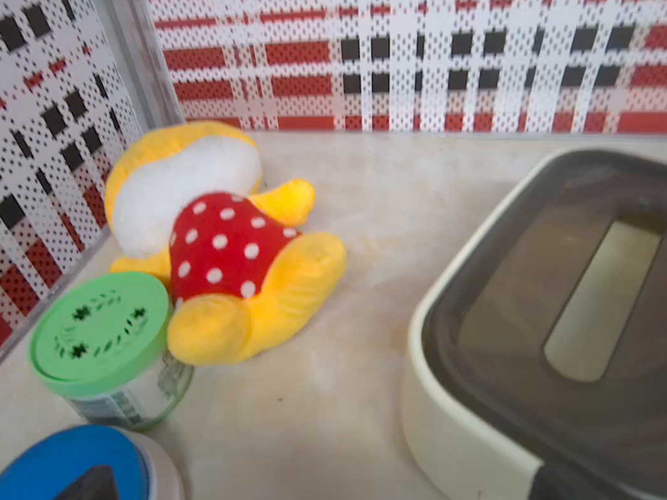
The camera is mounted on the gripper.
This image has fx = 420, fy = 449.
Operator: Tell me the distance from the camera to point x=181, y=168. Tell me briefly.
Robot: It's 26.3 centimetres away.
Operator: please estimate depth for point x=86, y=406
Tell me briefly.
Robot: The depth is 20.5 centimetres.
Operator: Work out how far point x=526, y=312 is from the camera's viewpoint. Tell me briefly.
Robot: Around 18.1 centimetres.
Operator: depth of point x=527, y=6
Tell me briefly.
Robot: Around 38.8 centimetres.
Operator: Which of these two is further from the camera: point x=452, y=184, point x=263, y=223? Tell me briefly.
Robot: Point x=452, y=184, it's more distant.
